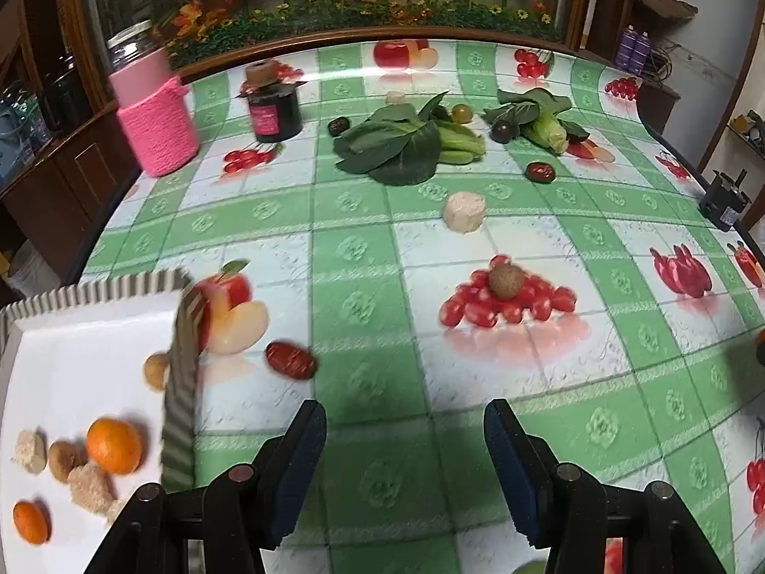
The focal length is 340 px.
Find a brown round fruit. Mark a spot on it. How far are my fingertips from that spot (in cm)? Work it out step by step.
Where the fingertips would meet: pixel (404, 406), depth ≈ 13.1 cm
Brown round fruit: pixel (504, 279), depth ≈ 19.1 cm
Forward = object depth − fingertip depth = 19.1 − 13.1 = 6.0 cm
Right of the fingertips ≈ 5.8 cm
Down from the fingertips ≈ -5.8 cm
Straight-line distance = √(forward² + right² + down²) = √(6.0² + 5.8² + (-5.8)²) = 10.2 cm
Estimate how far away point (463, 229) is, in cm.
23.1
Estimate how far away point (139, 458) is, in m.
0.127
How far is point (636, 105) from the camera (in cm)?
41.4
